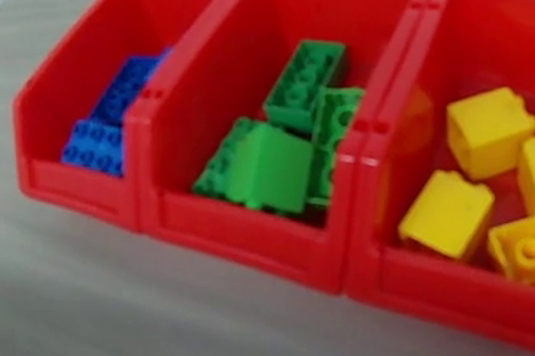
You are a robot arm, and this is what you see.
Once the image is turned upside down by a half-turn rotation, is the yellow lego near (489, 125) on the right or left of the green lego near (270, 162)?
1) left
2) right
1
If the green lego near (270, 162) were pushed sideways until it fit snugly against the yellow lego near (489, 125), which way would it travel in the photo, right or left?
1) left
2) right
2
